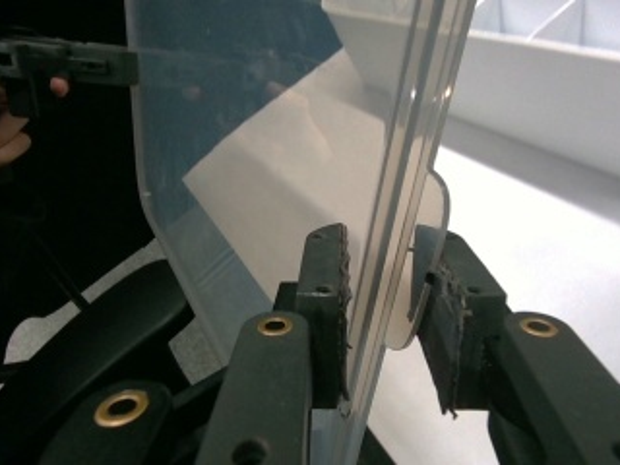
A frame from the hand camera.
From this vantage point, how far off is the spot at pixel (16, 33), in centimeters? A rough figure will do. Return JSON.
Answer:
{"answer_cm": 33}
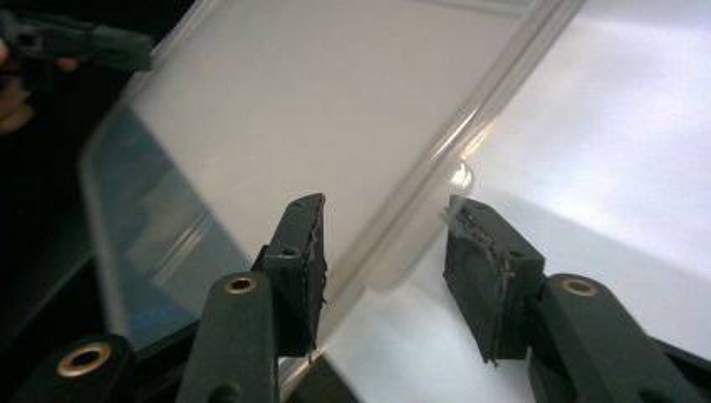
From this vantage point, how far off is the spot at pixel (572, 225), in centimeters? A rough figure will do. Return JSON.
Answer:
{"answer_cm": 11}
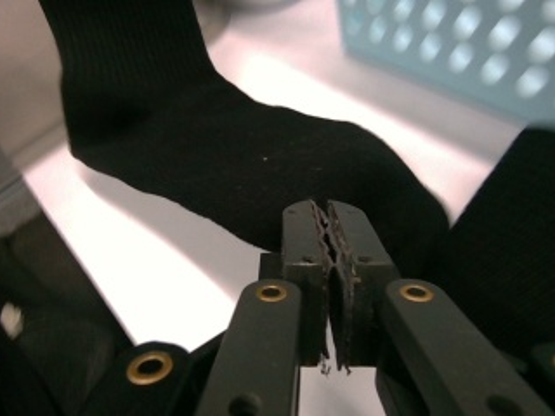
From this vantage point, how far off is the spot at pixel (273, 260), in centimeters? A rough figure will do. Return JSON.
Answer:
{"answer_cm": 9}
